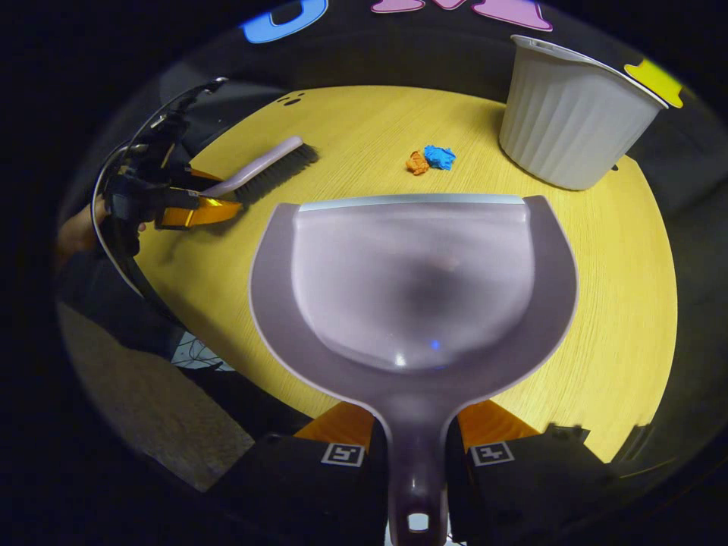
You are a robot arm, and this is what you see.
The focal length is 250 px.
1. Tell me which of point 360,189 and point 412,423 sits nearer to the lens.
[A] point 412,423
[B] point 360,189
[A]
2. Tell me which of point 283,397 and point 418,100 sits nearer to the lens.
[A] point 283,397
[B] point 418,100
[A]
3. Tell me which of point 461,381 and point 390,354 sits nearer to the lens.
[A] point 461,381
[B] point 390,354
[A]
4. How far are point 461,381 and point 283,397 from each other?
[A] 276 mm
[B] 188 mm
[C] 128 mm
[B]
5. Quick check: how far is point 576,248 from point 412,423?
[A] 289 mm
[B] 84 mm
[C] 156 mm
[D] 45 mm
[A]
